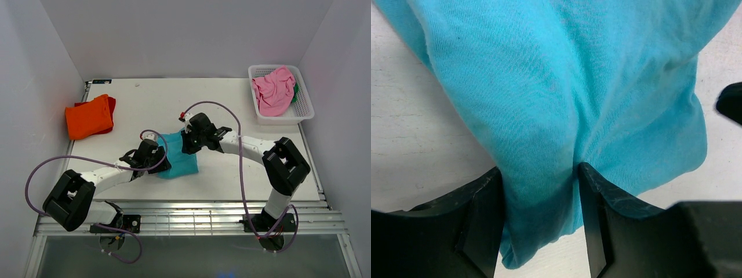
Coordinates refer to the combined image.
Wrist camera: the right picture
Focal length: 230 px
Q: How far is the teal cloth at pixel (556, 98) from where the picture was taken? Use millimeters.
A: Approximately 110 mm.
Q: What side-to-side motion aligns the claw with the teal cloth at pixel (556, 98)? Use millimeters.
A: Right: 8 mm.
